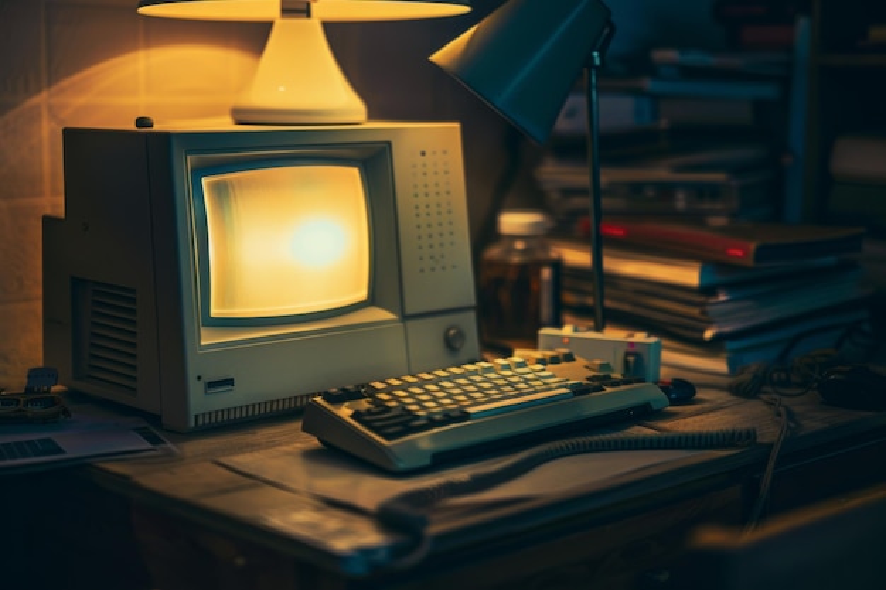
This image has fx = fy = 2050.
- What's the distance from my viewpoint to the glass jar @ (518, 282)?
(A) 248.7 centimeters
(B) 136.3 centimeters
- (A) 248.7 centimeters
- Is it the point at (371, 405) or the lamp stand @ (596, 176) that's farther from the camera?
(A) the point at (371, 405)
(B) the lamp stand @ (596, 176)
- (B) the lamp stand @ (596, 176)
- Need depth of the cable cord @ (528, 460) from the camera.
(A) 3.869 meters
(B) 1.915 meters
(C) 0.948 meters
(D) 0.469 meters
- (B) 1.915 meters
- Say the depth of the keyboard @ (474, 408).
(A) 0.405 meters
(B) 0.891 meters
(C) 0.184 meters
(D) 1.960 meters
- (D) 1.960 meters
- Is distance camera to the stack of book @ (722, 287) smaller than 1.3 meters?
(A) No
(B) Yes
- (A) No
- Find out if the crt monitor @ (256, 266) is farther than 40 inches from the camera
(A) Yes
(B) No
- (A) Yes
